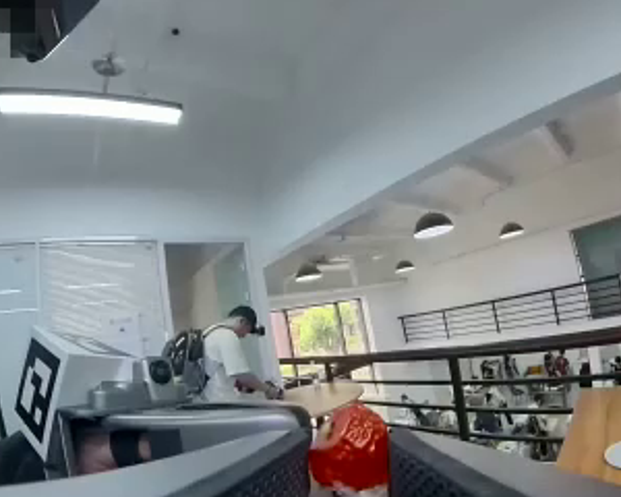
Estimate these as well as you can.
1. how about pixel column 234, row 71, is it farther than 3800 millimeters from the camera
no
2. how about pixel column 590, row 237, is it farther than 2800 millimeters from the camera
yes
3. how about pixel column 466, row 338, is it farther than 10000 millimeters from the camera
no
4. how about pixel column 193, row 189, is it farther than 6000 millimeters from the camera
no
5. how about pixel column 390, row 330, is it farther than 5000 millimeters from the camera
yes
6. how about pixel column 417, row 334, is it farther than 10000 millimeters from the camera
no
